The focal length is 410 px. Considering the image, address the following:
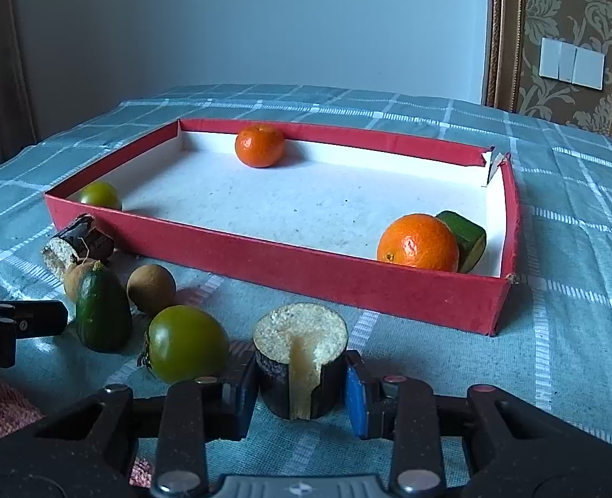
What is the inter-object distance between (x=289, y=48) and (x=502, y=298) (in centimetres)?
84.8

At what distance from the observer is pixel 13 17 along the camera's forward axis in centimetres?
81.2

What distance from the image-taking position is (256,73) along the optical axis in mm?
900

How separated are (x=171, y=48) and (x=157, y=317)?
36.66 inches

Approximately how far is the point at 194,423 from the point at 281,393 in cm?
5.4

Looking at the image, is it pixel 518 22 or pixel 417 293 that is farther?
pixel 518 22

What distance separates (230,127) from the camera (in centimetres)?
39.1

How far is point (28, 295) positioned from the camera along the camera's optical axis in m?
0.218

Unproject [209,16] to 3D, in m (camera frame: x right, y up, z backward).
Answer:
(-0.225, 0.549, -0.835)

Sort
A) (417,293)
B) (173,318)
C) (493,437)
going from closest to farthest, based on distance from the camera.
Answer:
(493,437) → (173,318) → (417,293)

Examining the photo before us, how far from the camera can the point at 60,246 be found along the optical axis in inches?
8.54

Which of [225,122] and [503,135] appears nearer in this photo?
[225,122]

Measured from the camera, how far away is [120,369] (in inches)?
6.73

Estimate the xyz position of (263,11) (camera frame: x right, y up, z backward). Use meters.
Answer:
(-0.095, 0.542, -0.820)

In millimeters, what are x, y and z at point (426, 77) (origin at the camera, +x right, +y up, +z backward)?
(273, 391, -845)

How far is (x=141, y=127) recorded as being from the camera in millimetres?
519

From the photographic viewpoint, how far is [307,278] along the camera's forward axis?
20.6 cm

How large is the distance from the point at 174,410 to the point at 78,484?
3.0 cm

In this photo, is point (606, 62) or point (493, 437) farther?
point (606, 62)

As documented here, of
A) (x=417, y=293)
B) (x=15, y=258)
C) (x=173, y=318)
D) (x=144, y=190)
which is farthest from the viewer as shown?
(x=144, y=190)

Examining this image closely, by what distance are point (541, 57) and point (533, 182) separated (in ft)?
1.903

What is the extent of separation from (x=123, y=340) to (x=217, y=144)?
262mm

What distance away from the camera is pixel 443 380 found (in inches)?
6.50
